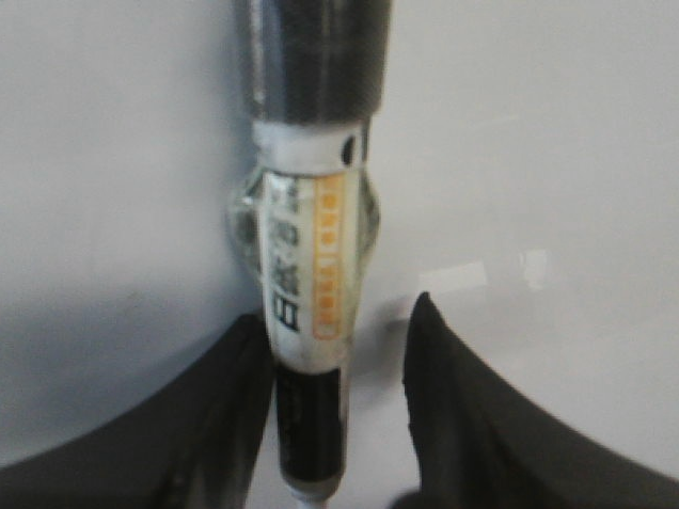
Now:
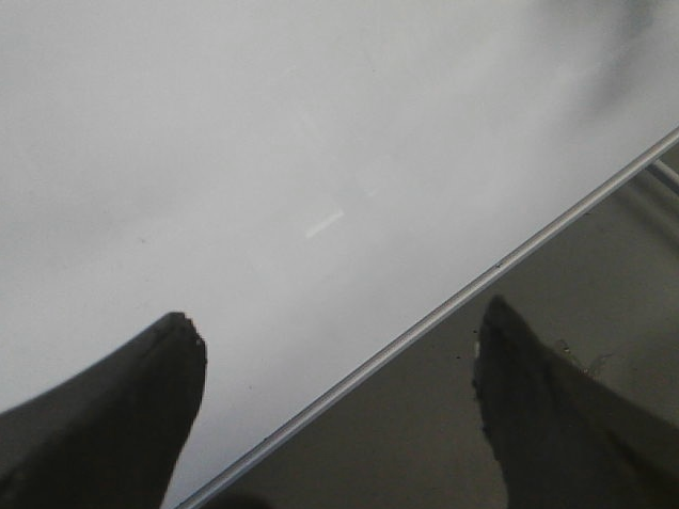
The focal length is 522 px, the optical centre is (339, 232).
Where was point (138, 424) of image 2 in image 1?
on the gripper
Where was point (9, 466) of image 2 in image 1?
on the gripper
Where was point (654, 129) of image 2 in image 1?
out of view
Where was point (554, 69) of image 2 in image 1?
out of view
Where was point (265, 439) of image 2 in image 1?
out of view
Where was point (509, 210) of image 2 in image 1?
out of view
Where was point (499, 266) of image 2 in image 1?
out of view
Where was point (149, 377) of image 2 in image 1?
on the gripper
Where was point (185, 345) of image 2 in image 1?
on the gripper
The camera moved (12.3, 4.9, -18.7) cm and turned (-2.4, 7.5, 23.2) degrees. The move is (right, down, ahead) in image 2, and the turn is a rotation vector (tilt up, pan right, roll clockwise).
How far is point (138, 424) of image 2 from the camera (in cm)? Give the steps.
Same point in image 1: it moves with the camera, so can't triangulate
Depth: about 8.9 cm
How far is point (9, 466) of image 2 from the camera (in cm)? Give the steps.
Same point in image 1: it moves with the camera, so can't triangulate
Depth: about 6.2 cm
